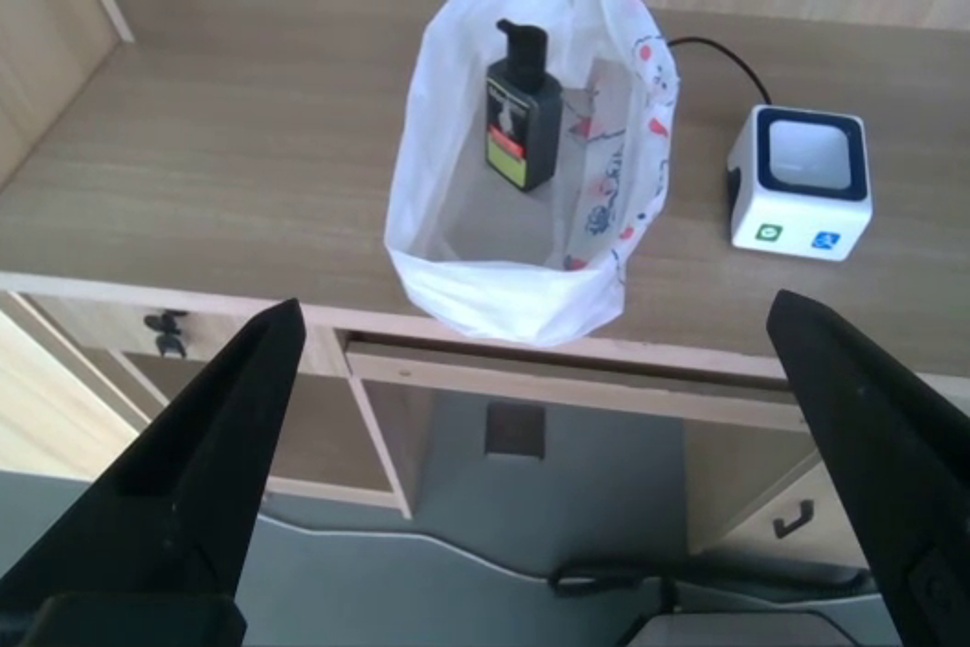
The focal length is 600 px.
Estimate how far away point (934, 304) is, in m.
0.482
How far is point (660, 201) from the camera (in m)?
0.419
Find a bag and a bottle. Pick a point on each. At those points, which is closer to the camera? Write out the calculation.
Bag: pixel (471, 276), depth: about 38.3 cm
Bottle: pixel (524, 92), depth: about 46.2 cm
Compare the depths: 38.3 < 46.2
Closer to the camera: bag
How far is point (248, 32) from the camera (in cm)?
67.2
